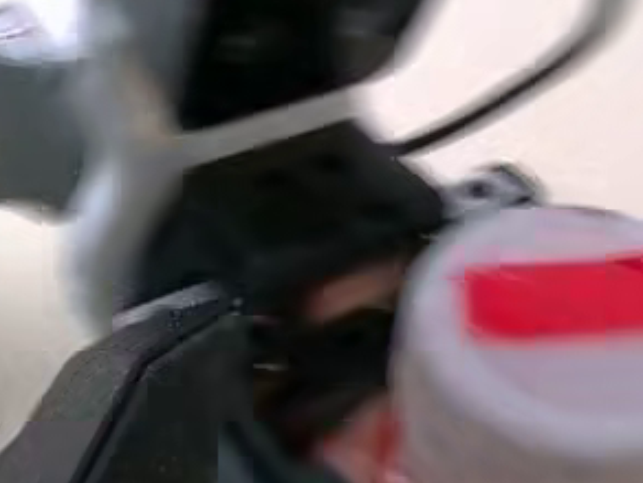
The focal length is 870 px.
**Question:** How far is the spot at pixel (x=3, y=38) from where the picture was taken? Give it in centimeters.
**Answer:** 21.0 centimeters.

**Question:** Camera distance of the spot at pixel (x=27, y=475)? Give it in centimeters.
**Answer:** About 6.9 centimeters from the camera.

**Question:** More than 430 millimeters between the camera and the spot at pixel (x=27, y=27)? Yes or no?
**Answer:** No.

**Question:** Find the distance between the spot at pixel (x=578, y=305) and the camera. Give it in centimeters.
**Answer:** 8.9 centimeters or so.

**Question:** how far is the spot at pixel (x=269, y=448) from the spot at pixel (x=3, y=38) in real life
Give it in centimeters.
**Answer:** My estimate is 13.4 centimeters.

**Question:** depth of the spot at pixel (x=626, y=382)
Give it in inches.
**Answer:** 3.2 inches, roughly.

